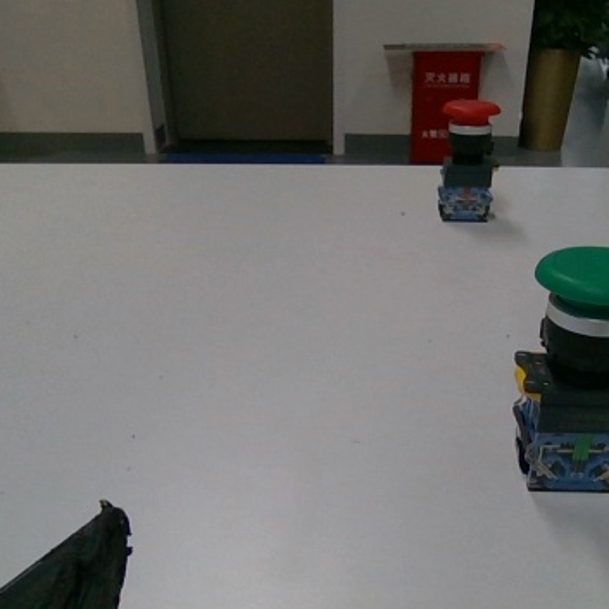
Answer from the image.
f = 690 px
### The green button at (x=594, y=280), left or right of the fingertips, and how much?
6.4 cm right.

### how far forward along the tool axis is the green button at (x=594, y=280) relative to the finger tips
Approx. 11.2 cm.

